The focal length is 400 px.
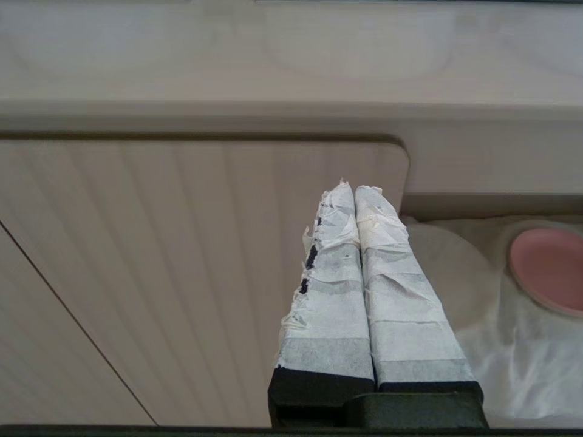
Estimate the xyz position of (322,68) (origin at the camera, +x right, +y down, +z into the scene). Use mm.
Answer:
(29, -138, 366)

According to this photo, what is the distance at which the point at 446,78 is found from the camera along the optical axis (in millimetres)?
351

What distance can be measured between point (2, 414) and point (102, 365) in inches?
13.32

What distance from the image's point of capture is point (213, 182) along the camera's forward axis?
0.371 meters

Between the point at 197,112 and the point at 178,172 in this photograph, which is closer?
the point at 197,112

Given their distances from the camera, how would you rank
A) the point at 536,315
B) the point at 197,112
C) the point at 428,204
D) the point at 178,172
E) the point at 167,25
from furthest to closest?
the point at 428,204, the point at 536,315, the point at 167,25, the point at 178,172, the point at 197,112

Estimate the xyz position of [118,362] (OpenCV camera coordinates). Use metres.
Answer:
(-0.269, 0.225, 0.634)

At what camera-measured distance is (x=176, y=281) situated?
18.81 inches

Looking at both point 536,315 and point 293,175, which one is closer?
point 293,175

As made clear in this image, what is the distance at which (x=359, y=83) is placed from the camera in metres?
0.344

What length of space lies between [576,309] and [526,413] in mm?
262

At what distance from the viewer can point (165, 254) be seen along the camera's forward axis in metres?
0.444

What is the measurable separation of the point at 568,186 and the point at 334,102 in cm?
25.1

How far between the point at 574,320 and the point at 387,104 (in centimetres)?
57.4

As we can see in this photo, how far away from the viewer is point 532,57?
15.02 inches

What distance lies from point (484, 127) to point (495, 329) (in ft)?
1.462

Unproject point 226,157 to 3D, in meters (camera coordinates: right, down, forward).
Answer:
(-0.055, -0.053, 0.351)

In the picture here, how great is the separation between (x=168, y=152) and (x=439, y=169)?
0.244m

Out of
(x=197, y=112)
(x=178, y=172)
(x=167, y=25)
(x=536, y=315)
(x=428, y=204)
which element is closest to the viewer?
(x=197, y=112)

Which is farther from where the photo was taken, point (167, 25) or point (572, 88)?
point (167, 25)

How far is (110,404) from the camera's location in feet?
2.492

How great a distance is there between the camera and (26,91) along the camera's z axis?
1.128 feet

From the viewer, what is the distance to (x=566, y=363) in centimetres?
64.6
